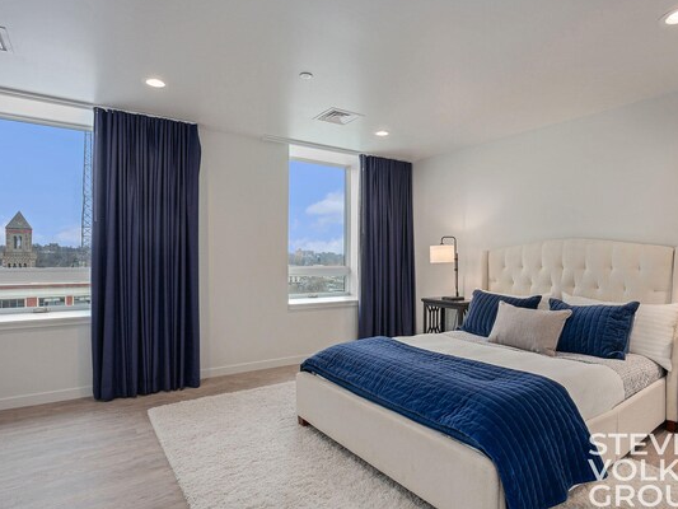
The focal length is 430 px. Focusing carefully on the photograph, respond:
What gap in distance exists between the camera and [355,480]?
2.34m

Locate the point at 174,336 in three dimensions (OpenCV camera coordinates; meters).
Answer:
(-1.52, 0.76, 4.04)

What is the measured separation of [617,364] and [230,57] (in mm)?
3225

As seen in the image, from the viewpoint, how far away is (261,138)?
181 inches

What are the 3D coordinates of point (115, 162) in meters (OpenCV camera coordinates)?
(-1.92, -0.80, 3.77)

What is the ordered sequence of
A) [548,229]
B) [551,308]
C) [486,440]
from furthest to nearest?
[548,229], [551,308], [486,440]

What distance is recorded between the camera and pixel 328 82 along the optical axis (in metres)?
3.12

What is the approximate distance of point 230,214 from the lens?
4.49 meters

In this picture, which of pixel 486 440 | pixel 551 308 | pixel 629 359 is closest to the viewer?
pixel 486 440

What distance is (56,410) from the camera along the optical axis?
3.54 m

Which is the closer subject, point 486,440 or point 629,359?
point 486,440

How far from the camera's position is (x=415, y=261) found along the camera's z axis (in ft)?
18.7

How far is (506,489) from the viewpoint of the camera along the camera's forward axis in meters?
1.70

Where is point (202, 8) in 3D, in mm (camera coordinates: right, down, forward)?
(-706, -1284, 2255)

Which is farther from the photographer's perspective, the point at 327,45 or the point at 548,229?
the point at 548,229

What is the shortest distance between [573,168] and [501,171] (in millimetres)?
784

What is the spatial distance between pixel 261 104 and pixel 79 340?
8.50 feet

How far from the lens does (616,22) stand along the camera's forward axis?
2.24 metres

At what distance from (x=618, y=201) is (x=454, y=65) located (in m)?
1.94

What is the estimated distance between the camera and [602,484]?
2.22m

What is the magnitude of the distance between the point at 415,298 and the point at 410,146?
6.55 feet

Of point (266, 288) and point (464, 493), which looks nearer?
point (464, 493)

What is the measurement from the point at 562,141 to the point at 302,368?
315cm
